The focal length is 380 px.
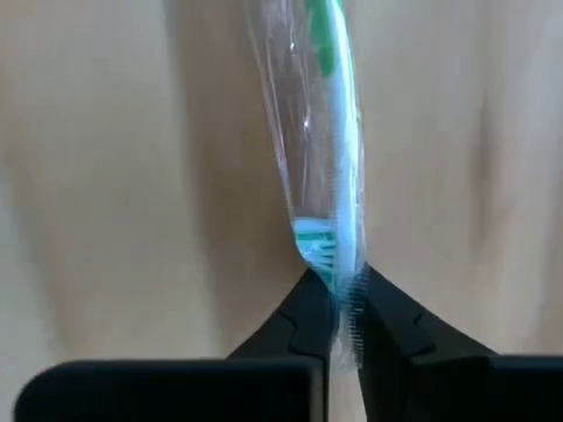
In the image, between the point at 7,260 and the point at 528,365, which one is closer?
the point at 528,365

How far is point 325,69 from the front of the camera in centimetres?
9.0

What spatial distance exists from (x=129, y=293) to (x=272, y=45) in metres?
0.081

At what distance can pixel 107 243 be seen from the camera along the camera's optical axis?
112 mm

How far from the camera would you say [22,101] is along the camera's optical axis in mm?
103

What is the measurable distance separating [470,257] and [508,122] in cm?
3.6

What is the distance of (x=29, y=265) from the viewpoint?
117mm

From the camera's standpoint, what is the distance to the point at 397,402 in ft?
0.198

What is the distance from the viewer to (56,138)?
10.5 centimetres

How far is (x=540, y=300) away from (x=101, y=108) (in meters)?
0.130

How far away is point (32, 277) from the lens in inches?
4.63

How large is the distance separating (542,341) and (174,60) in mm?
127

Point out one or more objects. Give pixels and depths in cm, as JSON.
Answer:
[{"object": "green toothbrush", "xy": [327, 140], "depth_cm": 9.4}]

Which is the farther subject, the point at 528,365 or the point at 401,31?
the point at 401,31

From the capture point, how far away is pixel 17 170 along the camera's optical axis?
0.356 feet

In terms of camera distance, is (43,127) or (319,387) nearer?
(319,387)

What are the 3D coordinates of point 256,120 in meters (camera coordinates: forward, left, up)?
(0.097, 0.006, 0.023)

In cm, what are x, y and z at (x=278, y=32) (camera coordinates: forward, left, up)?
(9.0, 0.1, 4.2)
